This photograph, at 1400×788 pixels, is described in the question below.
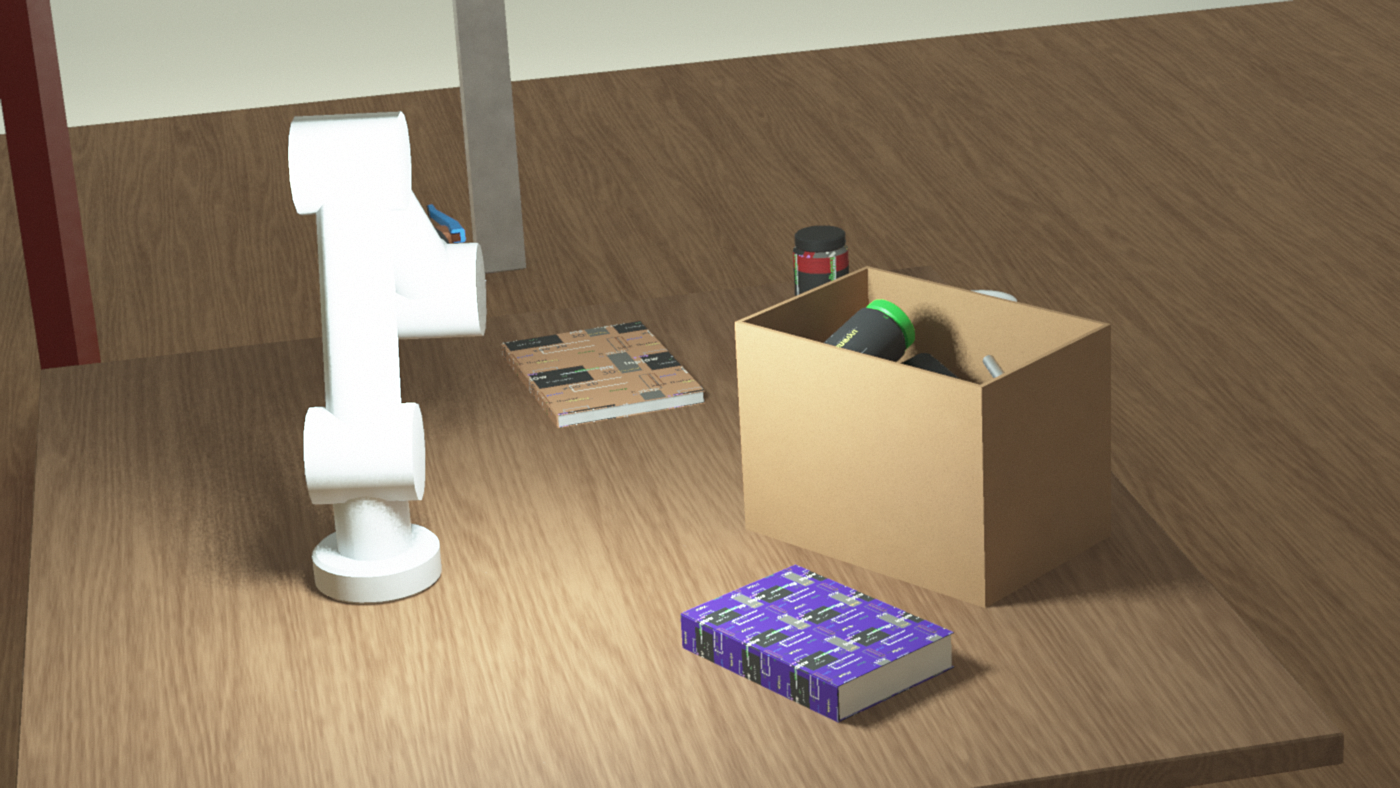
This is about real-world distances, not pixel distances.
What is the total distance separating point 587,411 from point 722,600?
56.0 centimetres

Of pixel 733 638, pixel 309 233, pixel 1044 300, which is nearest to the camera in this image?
pixel 733 638

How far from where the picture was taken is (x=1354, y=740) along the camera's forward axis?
383.0 centimetres

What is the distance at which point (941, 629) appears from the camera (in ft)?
8.131

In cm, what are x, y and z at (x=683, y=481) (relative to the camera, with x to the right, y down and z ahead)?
(-1.7, 9.1, 290.8)

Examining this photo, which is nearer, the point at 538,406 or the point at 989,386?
the point at 989,386

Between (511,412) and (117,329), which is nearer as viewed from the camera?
(511,412)

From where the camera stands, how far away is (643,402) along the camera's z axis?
10.132ft

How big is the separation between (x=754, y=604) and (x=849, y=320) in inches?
13.38

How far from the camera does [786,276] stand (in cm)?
575.8

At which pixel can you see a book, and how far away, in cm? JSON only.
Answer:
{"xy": [601, 374], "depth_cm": 316.8}

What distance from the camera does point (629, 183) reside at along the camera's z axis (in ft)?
21.073

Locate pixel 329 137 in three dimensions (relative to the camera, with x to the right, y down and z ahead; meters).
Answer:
(-0.348, -0.241, 2.625)

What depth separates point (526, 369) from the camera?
3.196 meters

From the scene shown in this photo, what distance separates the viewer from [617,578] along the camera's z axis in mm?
2696

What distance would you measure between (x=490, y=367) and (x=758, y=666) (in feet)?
2.889

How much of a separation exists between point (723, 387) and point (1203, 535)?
5.097ft

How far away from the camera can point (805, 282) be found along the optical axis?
127.17 inches
